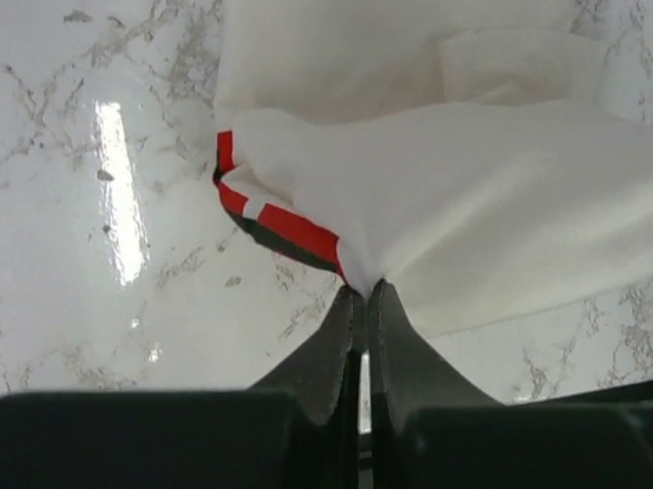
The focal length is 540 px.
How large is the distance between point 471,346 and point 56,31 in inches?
13.92

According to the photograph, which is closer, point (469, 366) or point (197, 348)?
point (197, 348)

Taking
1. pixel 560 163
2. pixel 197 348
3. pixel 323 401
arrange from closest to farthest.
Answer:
pixel 323 401 → pixel 560 163 → pixel 197 348

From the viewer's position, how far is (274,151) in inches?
9.00

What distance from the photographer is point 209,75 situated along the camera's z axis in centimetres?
33.5

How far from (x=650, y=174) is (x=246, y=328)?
0.28 m

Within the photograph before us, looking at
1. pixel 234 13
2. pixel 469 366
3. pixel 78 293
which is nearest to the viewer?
pixel 234 13

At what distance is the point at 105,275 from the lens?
360 millimetres

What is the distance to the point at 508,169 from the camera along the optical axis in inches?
6.75

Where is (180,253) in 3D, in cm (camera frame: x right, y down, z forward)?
(-9.5, 0.6, 36.4)

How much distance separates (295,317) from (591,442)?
365 mm

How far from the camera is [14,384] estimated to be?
0.37m

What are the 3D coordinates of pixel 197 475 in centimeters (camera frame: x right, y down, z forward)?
(-0.7, 1.3, 3.2)

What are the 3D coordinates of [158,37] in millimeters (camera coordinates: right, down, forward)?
(-99, -122, 324)

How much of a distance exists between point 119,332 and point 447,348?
0.24 meters

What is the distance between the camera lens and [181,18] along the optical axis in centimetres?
32.3

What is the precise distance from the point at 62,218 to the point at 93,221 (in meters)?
0.02

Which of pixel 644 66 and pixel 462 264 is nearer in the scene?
pixel 462 264

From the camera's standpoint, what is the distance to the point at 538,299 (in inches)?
6.54

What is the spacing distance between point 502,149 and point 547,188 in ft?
0.07

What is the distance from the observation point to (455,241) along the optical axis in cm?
15.8

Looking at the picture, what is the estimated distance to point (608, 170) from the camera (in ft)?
0.60

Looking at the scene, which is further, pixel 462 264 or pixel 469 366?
pixel 469 366
